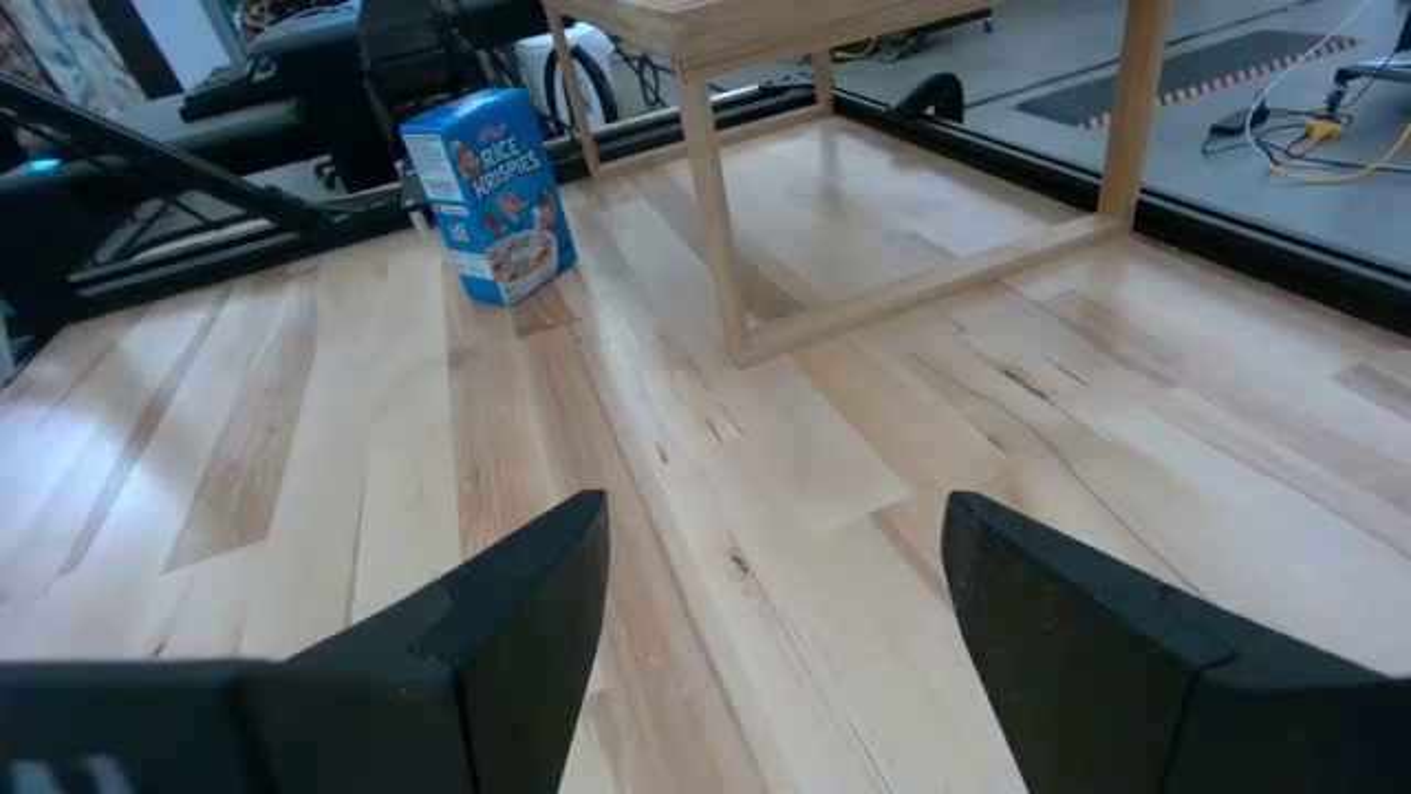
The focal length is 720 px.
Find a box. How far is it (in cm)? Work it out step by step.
Position in the image: (472, 142)
Endpoints: (458, 101), (534, 290)
Size in the image = sqrt((534 - 458)^2 + (290 - 101)^2) = 204 px
Real size: about 12.8 cm
Depth = focal length * real size / size in the image = 720 * 12.8 / 204 = 45.2 cm
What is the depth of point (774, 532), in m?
0.278
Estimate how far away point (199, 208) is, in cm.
75.2
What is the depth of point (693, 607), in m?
0.255
